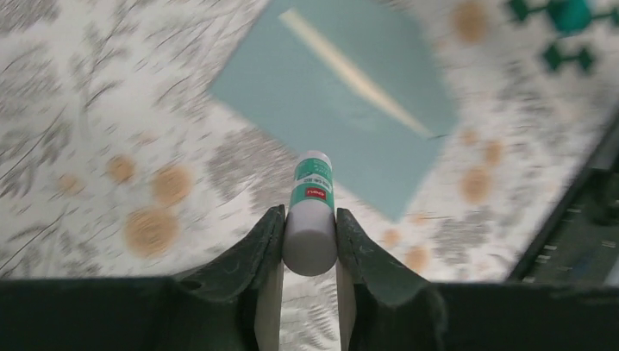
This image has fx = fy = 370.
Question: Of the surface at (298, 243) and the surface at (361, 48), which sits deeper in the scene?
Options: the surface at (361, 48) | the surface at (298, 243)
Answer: the surface at (361, 48)

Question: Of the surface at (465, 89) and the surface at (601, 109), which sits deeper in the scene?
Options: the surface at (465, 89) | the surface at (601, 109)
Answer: the surface at (601, 109)

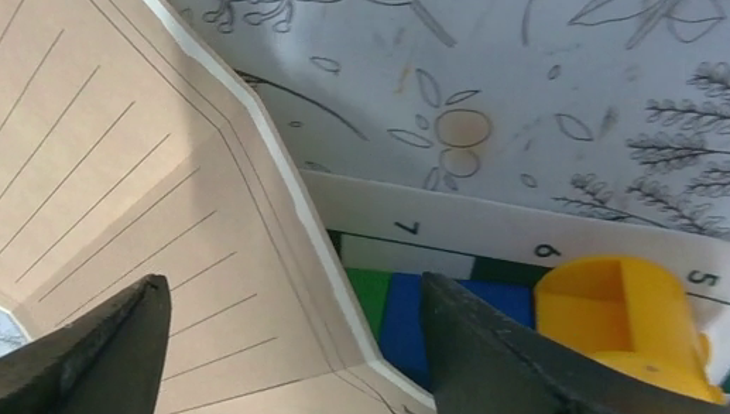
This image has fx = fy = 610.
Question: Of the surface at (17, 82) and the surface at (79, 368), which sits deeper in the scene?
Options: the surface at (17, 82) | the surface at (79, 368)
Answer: the surface at (17, 82)

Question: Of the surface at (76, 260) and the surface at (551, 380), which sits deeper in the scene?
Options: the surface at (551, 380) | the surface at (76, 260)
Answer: the surface at (76, 260)

